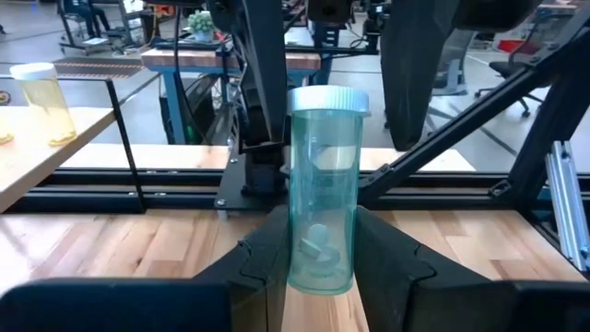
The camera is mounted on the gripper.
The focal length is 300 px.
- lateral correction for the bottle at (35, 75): left
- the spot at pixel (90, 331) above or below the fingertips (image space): below
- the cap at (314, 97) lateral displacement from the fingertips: left 0.005 metres
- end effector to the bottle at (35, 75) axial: 0.145 metres
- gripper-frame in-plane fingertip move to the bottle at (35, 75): left 0.216 metres and up 0.045 metres
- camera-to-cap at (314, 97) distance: 0.089 metres
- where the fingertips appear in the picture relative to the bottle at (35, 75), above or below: below
